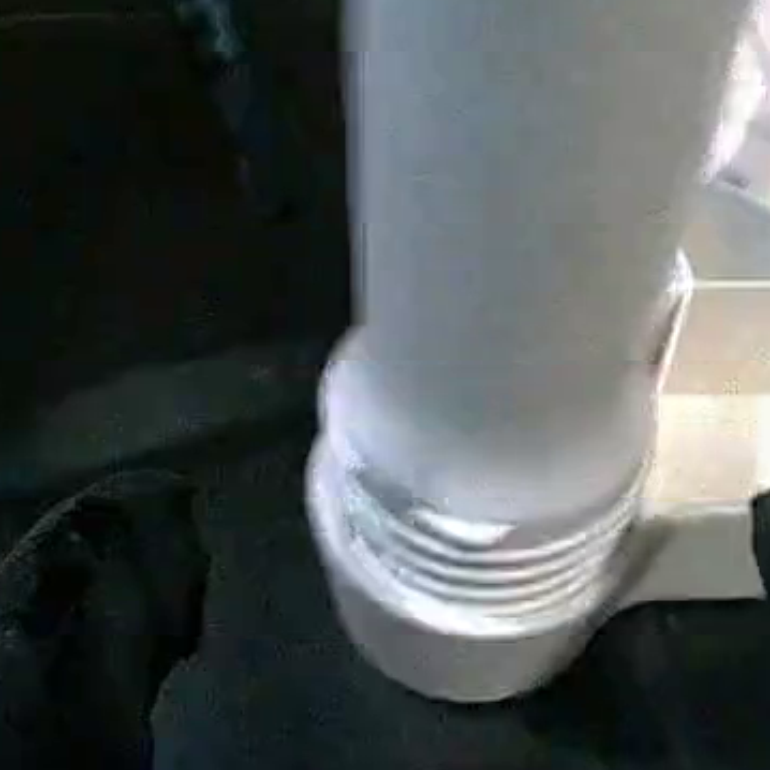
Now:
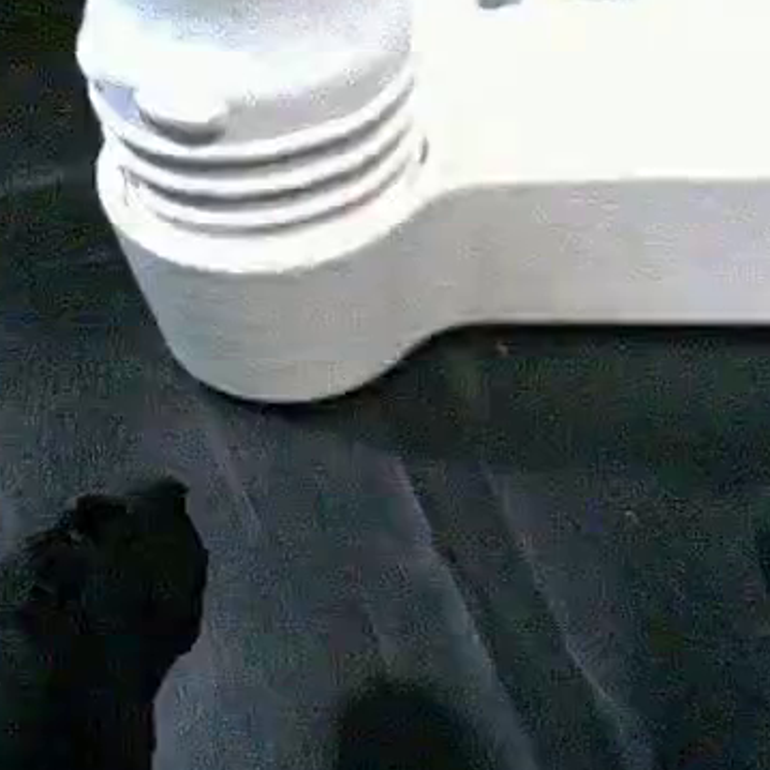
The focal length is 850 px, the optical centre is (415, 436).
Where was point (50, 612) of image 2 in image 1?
on the gripper
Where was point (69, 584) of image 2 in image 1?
on the gripper
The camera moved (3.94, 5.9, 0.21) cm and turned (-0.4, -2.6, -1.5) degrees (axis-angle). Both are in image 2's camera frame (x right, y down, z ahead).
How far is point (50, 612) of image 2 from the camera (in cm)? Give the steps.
In image 1: it moves with the camera, so can't triangulate
Depth by eye ≈ 7.2 cm
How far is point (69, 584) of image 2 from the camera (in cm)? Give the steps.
In image 1: it moves with the camera, so can't triangulate
Depth by eye ≈ 7.5 cm
